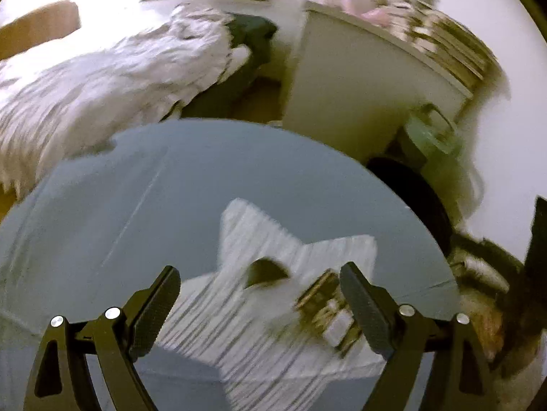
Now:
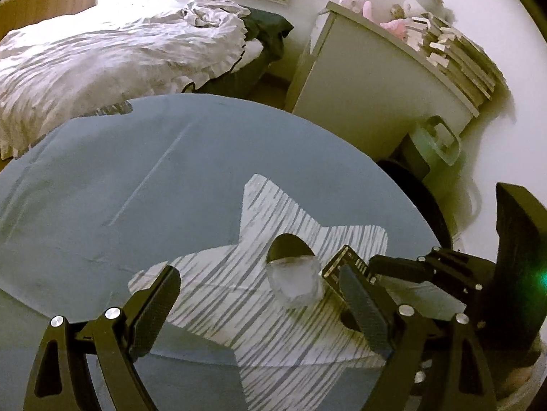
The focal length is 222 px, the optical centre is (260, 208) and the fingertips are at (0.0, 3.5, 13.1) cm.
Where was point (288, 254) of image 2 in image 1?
[266, 278]
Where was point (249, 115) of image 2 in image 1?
[227, 137]
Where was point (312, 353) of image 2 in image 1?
[294, 368]
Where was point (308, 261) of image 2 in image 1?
[286, 284]
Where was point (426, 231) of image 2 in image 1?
[423, 233]
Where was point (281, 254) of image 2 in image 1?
[260, 278]
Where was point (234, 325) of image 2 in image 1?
[217, 346]
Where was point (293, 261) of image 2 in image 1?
[273, 283]
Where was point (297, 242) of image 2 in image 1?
[276, 265]
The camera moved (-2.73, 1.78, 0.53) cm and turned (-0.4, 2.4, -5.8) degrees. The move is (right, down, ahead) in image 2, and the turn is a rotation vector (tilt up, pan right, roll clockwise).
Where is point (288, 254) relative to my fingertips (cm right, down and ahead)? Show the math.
Same point in image 1: (266, 278)
Lens distortion: small
Without the rotation = (266, 278) rotated by (0.4, -2.4, 5.8) degrees = (250, 276)
Parallax in x = 250 − 288 = -38 px
Pixels from centre = 250 − 260 = -10 px
Depth = (focal length × move right − pixels from centre × move ahead) / parallax = (222 × (-2.73) − (-10) × 0.53) / (-38) = (-606.06 − (-5.3)) / (-38) = -600.76 / (-38) = 15.8 cm
Right of the camera = (x − centre x) × depth / focal length = (288 − 260) × 15.8 / 222 = 2.0 cm
Down from the camera = (y − centre y) × depth / focal length = (254 − 208) × 15.8 / 222 = 3.3 cm
Offset = (right, down, depth) − fingertips = (2.0, 3.3, 15.8) − (0.0, 3.5, 13.1) = (2.0, -0.2, 2.7) cm
Between the fingers? no
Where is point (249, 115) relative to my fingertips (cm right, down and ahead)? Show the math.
Same point in image 1: (227, 137)
Lens distortion: small
Without the rotation = (227, 137) rotated by (0.4, -2.4, 5.8) degrees = (225, 131)
Parallax in x = 225 − 249 = -24 px
Pixels from centre = 225 − 260 = -35 px
Depth = (focal length × move right − pixels from centre × move ahead) / parallax = (222 × (-2.73) − (-35) × 0.53) / (-24) = (-606.06 − (-18.55)) / (-24) = -587.51 / (-24) = 24.5 cm
Right of the camera ≈ -1.3 cm
Down from the camera ≈ -10.9 cm
Offset = (right, down, depth) − fingertips = (-1.3, -10.9, 24.5) − (0.0, 3.5, 13.1) = (-1.3, -14.4, 11.4) cm
Between the fingers? no
